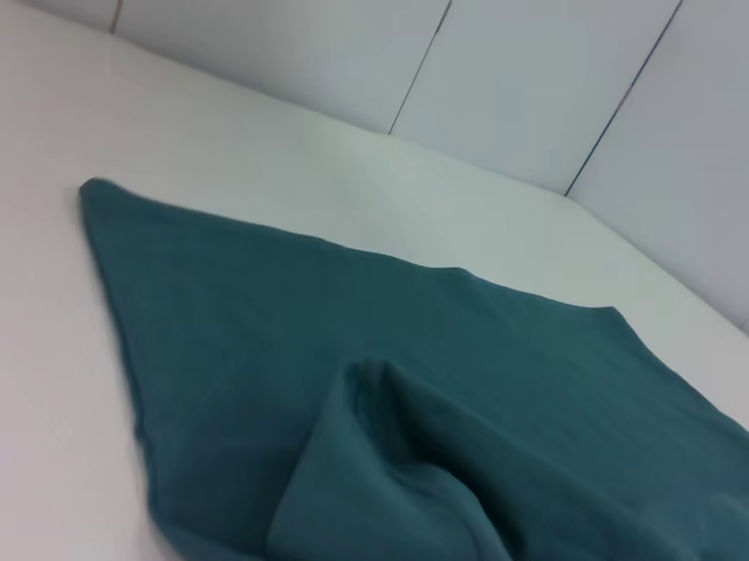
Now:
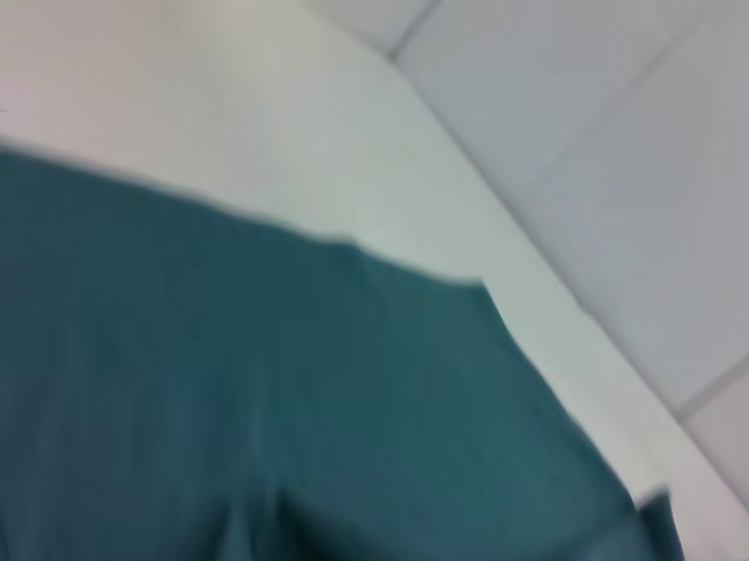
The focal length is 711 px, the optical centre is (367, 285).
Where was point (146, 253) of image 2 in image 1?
[337, 440]
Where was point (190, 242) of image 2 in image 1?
[383, 419]
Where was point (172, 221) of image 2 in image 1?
[361, 398]
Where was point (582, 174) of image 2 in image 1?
out of view
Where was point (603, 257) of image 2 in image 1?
out of view
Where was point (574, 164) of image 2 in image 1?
out of view
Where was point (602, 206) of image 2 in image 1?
out of view
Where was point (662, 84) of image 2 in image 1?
out of view
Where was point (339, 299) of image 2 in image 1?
[565, 464]
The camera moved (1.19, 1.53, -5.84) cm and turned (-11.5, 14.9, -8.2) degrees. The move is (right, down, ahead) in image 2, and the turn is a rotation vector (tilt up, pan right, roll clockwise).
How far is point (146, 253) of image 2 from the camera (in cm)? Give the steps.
Same point in image 1: (337, 440)
Lens distortion: small
Corrected for the turn = (337, 440) rotated by (11.5, -14.9, 8.2) degrees = (136, 279)
Parallax in y = 279 - 253 = 26 px
Pixels from centre = 279 - 285 = -6 px
Depth = (focal length · move down - pixels from centre · move ahead) / parallax = (711 · 1.53 - (-6) · (-5.84)) / 26 = (1087.83 - 35.04) / 26 = 1052.79 / 26 = 40.5 cm
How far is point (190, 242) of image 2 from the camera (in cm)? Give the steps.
Same point in image 1: (383, 419)
Lens distortion: small
Corrected for the turn = (383, 419) rotated by (11.5, -14.9, 8.2) degrees = (187, 264)
Parallax in y = 264 - 242 = 22 px
Pixels from centre = 264 - 285 = -21 px
Depth = (focal length · move down - pixels from centre · move ahead) / parallax = (711 · 1.53 - (-21) · (-5.84)) / 22 = (1087.83 - 122.64) / 22 = 965.19 / 22 = 43.9 cm
